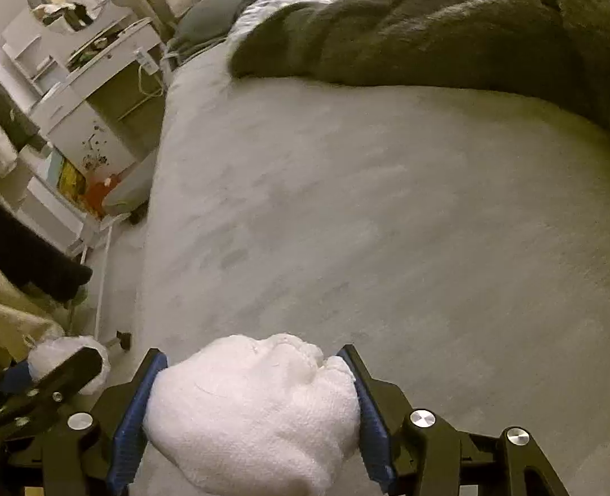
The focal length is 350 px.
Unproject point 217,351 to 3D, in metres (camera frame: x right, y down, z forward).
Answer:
(-0.027, 0.033, 0.104)

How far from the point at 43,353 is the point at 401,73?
397 mm

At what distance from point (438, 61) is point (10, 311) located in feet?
2.687

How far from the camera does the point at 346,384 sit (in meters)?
0.096

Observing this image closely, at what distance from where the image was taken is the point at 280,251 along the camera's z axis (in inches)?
9.97

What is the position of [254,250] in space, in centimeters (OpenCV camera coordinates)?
(-3.9, 0.2, 26.6)

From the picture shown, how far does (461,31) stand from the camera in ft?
0.800

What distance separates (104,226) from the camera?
4.501ft

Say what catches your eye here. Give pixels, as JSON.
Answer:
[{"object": "plastic bag", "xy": [66, 352]}]

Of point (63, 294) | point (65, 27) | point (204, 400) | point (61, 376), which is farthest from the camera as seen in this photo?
point (65, 27)

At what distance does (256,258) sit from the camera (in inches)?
10.18

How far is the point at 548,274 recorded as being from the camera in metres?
0.158

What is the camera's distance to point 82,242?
4.317ft

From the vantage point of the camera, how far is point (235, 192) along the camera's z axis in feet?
1.086

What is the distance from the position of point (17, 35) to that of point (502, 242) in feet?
7.210

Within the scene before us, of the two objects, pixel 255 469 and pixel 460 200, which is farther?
pixel 460 200

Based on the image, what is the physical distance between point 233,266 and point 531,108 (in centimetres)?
28.8
